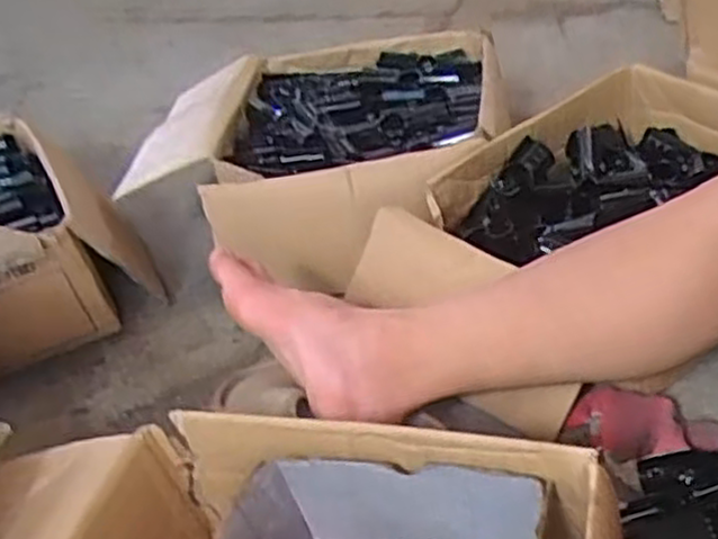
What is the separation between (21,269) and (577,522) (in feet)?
2.005

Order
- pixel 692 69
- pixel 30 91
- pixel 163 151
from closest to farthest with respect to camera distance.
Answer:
pixel 692 69, pixel 163 151, pixel 30 91

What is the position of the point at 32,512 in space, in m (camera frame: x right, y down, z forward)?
(-0.219, 0.171, 0.621)

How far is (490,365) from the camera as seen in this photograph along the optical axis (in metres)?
0.627

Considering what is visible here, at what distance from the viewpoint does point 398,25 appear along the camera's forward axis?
62.64 inches

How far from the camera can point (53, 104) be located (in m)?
1.521

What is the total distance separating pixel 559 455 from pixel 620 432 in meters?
0.166

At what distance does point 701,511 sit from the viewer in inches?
22.67

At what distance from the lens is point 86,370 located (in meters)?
0.931

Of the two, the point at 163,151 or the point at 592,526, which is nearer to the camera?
the point at 592,526

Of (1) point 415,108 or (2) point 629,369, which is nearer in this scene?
(2) point 629,369

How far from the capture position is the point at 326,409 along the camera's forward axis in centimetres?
69.6

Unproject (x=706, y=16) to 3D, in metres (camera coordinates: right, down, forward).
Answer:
(0.371, -0.272, 0.854)

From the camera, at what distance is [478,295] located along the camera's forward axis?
26.04 inches

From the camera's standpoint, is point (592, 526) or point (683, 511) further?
point (683, 511)

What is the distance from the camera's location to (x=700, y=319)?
0.545m

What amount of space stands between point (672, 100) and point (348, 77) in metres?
0.424

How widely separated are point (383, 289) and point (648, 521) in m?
0.324

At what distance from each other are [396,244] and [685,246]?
0.982 feet

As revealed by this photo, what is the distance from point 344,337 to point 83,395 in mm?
332

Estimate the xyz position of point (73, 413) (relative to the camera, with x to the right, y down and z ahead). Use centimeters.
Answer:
(-26.5, 14.3, 86.9)

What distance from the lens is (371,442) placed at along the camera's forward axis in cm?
57.6

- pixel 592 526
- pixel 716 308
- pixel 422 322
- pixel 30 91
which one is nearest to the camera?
pixel 592 526
